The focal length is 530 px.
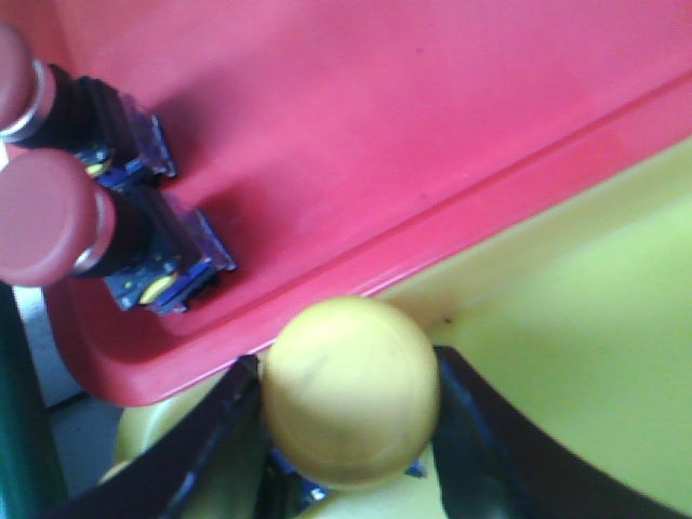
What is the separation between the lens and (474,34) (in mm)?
197

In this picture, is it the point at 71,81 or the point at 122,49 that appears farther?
the point at 122,49

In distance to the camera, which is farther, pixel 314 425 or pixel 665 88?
pixel 665 88

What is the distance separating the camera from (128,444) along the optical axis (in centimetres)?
17.8

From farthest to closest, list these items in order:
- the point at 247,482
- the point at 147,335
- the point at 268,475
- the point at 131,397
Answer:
the point at 147,335
the point at 131,397
the point at 268,475
the point at 247,482

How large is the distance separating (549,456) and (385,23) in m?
0.18

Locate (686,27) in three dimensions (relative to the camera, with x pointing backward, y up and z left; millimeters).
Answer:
(-175, 72, -112)

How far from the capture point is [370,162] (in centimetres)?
20.0

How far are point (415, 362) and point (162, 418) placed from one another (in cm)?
11.1

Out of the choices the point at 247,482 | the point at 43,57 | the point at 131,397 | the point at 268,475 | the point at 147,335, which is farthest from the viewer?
the point at 43,57

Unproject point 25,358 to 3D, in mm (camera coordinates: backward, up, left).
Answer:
(-165, -34, 98)

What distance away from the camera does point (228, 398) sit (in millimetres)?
92

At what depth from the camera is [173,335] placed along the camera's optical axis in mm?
208

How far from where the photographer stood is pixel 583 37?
185 mm

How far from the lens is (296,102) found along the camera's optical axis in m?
0.21

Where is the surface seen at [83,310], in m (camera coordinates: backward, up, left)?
(-0.194, -0.023, 0.094)

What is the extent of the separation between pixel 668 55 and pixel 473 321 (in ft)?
0.35

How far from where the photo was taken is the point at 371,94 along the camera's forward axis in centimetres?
20.6

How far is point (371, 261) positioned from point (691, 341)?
9.8 cm

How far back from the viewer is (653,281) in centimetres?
16.6

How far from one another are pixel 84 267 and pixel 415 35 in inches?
5.64

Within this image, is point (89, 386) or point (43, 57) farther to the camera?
point (43, 57)

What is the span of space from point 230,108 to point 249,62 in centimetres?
2.1
